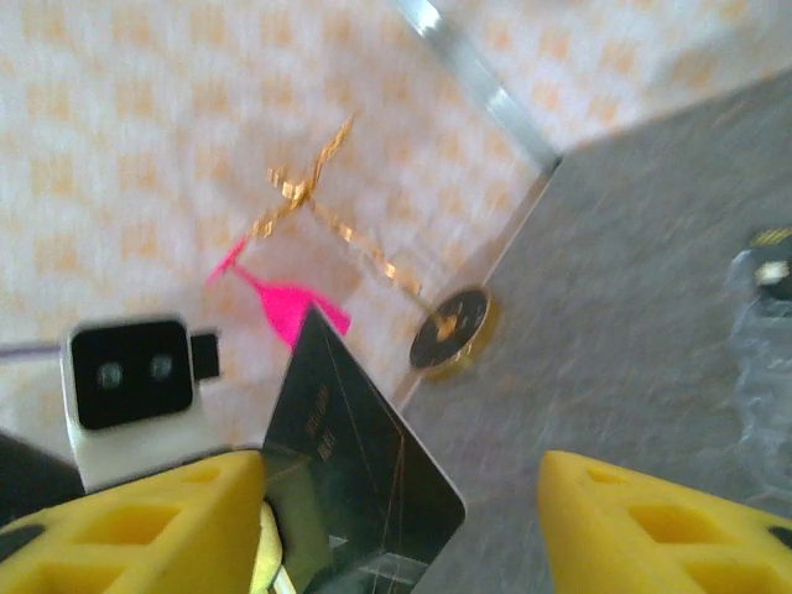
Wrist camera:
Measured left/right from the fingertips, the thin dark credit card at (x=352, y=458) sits 1.0 centimeters left.
